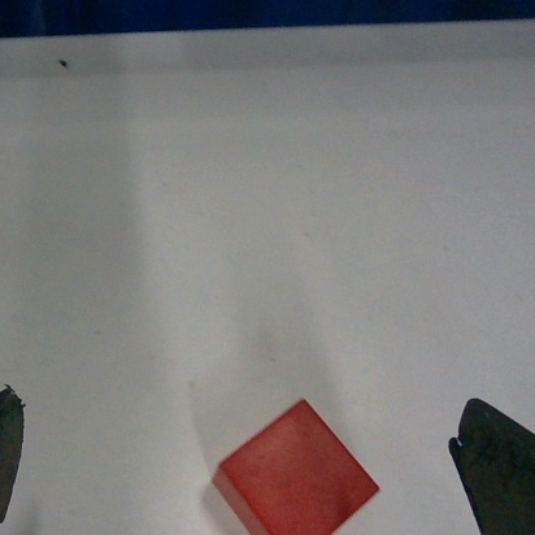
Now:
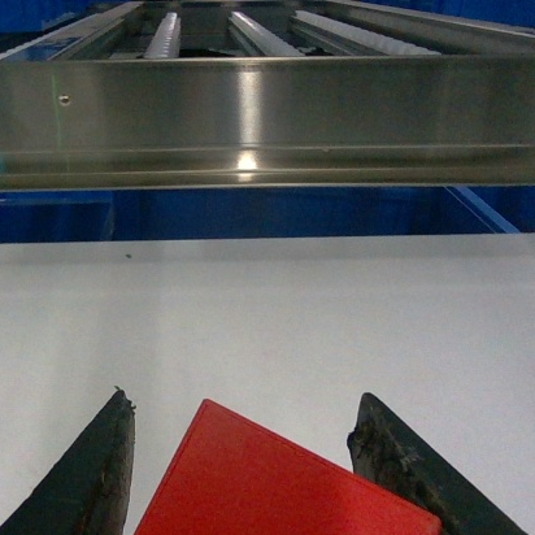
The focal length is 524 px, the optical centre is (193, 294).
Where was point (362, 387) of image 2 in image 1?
[465, 292]
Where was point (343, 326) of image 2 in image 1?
[422, 178]
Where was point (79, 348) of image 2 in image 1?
out of view
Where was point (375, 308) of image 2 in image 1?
[469, 145]
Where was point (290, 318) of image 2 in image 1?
[337, 167]
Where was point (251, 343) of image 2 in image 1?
[279, 214]
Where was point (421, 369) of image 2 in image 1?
out of view
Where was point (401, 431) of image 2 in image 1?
on the gripper
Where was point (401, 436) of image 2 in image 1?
on the gripper
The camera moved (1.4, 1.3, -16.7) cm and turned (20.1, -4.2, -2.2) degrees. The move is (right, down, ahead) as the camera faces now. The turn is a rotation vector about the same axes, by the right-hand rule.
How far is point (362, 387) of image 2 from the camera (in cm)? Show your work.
Same point in image 1: (465, 292)
Lens distortion: small
With the camera's turn undone = (465, 292) rotated by (-20.1, 4.2, 2.2) degrees = (533, 501)
Parallax in x = 533 - 362 = 171 px
Pixels from centre = 533 - 193 = 340 px
Depth = (focal length · move right - pixels from centre · move ahead) / parallax = (524 · 1.4 - 340 · (-16.7)) / 171 = (733.6 - (-5678)) / 171 = 6411.6 / 171 = 37.5 cm
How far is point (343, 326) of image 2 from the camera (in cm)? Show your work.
Same point in image 1: (422, 178)
Lens distortion: small
With the camera's turn undone = (422, 178) rotated by (-20.1, 4.2, 2.2) degrees = (467, 373)
Parallax in x = 467 - 343 = 124 px
Pixels from centre = 467 - 193 = 274 px
Depth = (focal length · move right - pixels from centre · move ahead) / parallax = (524 · 1.4 - 274 · (-16.7)) / 124 = (733.6 - (-4575.8)) / 124 = 5309.4 / 124 = 42.8 cm
